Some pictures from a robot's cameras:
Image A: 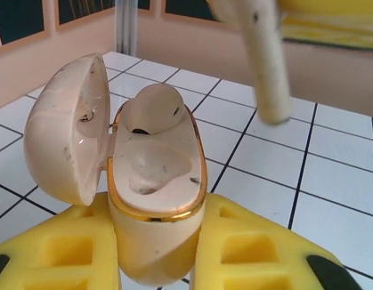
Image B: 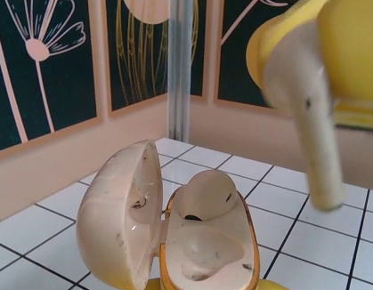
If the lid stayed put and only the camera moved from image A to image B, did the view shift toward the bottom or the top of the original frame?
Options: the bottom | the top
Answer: the top
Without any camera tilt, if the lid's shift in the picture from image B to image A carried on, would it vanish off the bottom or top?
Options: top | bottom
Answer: top
